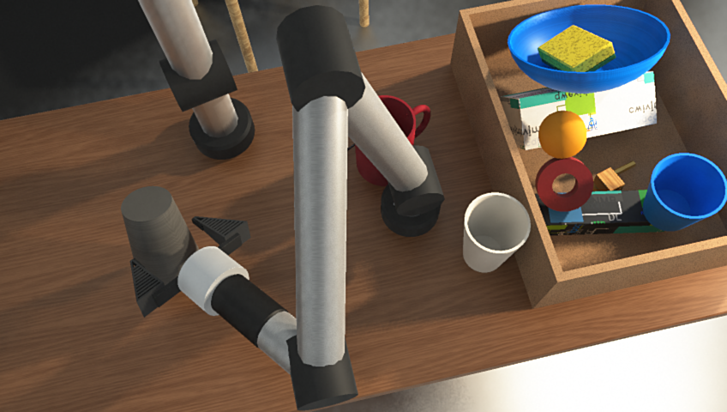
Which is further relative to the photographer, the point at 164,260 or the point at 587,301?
the point at 587,301

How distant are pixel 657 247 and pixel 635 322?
4.35 inches

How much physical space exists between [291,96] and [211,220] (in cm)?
31.6

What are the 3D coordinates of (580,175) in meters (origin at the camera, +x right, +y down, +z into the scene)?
(0.275, -0.039, 0.773)

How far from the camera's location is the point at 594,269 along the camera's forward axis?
0.692m

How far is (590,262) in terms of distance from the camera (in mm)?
817

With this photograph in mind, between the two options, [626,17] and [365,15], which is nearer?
[626,17]

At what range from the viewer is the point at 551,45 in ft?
2.720

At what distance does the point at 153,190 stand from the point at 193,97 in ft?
0.418

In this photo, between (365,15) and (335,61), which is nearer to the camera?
(335,61)

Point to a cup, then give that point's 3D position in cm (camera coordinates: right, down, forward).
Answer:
(494,231), at (17.5, 3.4, 81.7)

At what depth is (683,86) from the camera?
85.9 centimetres

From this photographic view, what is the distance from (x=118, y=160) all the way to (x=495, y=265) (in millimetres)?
562

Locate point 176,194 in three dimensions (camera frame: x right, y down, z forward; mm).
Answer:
(-268, -17, 875)

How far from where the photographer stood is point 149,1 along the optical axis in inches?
25.10

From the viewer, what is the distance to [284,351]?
617 millimetres

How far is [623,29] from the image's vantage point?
0.843 metres

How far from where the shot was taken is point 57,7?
6.240 feet
